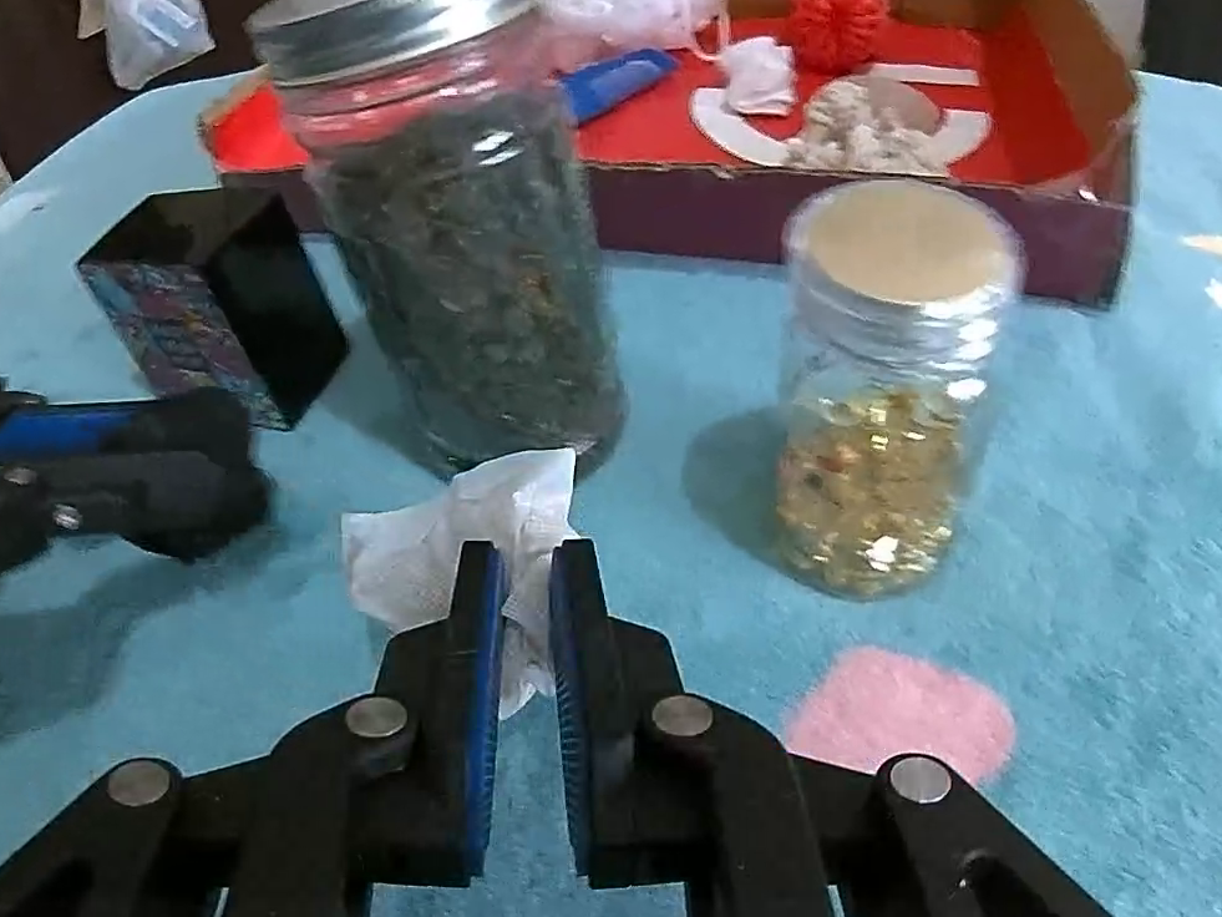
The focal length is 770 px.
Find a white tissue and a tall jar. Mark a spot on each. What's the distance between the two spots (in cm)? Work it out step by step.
White tissue: at (399, 561), depth ≈ 14.4 cm
Tall jar: at (426, 111), depth ≈ 12.9 cm
Difference in the image plane ≈ 8.2 cm
Depth difference = 14.4 - 12.9 = 1.5 cm
Straight-line distance = √(difference in the image plane² + depth difference²) = √(8.2² + 1.5²) = 8.3 cm
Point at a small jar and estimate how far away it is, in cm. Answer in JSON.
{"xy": [903, 273], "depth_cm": 10.8}
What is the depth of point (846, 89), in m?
0.257
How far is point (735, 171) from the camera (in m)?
0.209
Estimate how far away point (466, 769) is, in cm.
7.3
